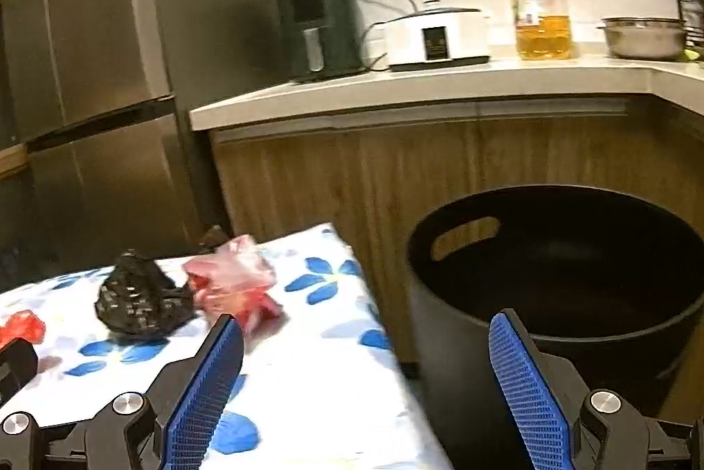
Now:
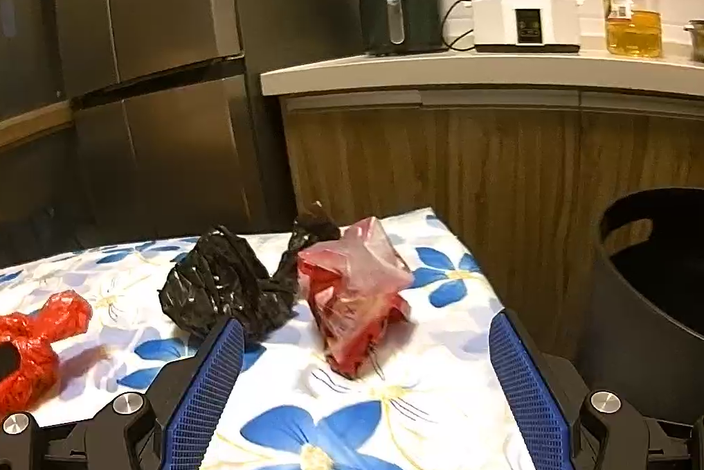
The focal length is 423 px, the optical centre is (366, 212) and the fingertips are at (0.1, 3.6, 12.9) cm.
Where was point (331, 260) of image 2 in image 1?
[204, 268]
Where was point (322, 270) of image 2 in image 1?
[197, 276]
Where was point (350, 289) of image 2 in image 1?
[213, 289]
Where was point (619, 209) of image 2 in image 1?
[452, 210]
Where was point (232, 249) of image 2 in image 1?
[139, 265]
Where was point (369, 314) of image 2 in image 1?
[233, 308]
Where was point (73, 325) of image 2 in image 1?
[31, 336]
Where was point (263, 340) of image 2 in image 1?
[169, 335]
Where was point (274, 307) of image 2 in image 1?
[177, 310]
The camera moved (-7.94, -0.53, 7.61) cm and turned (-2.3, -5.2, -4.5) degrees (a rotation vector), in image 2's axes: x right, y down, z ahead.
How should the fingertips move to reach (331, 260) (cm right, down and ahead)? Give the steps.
Same point in image 1: (204, 268)
Lens distortion: too large to triangulate
Estimated depth ≈ 24.1 cm
Right of the camera = (x - centre x) × depth / focal length = (331 - 366) × 24.1 / 423 = -2.0 cm
Down from the camera = (y - centre y) × depth / focal length = (260 - 212) × 24.1 / 423 = 2.7 cm
From the fingertips = (right, down, depth) - fingertips = (-2.0, 2.7, 24.1) - (0.1, 3.6, 12.9) = (-2.1, -0.9, 11.2) cm
Would the fingertips close on that exact spot? no
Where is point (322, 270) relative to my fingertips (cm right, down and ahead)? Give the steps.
Same point in image 1: (197, 276)
Lens distortion: too large to triangulate
Estimated depth ≈ 24.5 cm
Right of the camera = (x - centre x) × depth / focal length = (322 - 366) × 24.5 / 423 = -2.5 cm
Down from the camera = (y - centre y) × depth / focal length = (270 - 212) × 24.5 / 423 = 3.4 cm
From the fingertips = (right, down, depth) - fingertips = (-2.5, 3.4, 24.5) - (0.1, 3.6, 12.9) = (-2.6, -0.2, 11.6) cm
Would the fingertips close on that exact spot? no
